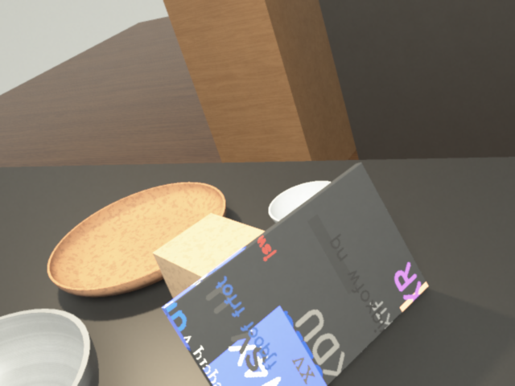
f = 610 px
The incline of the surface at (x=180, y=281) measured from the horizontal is 90°.
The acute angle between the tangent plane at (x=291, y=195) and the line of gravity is 17°.
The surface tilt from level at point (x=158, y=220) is 0°.
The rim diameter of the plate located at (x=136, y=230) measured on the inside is 14 cm.
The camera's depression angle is 26°.
